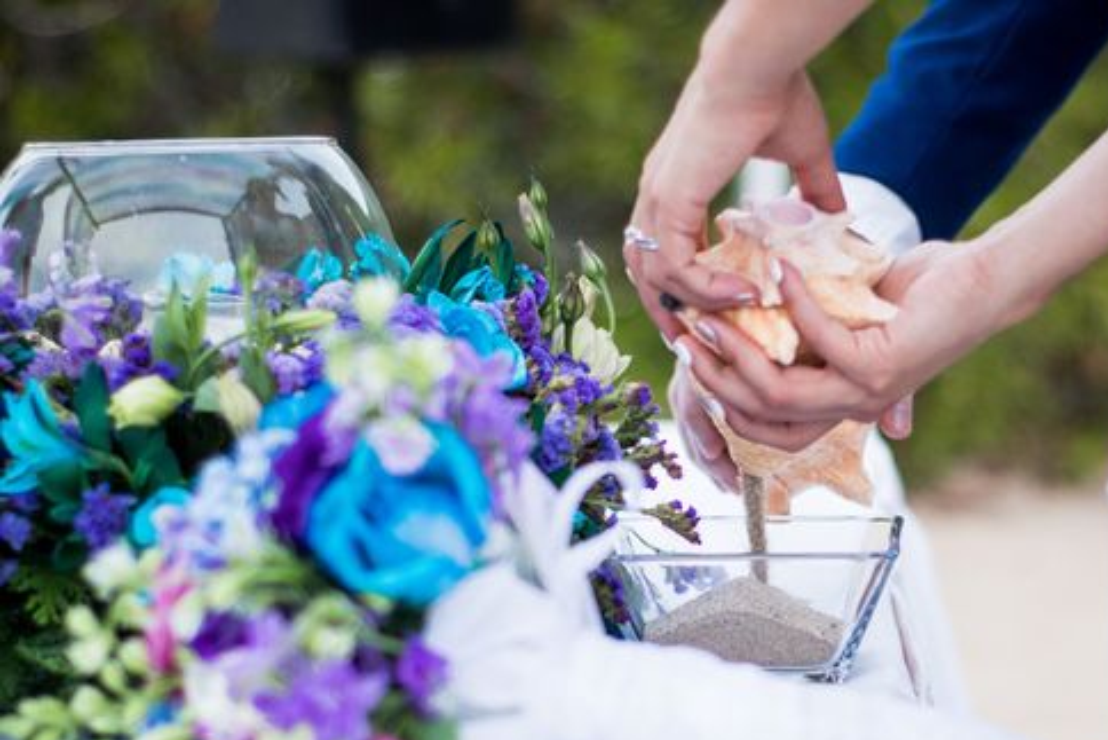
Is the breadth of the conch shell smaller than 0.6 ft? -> Yes
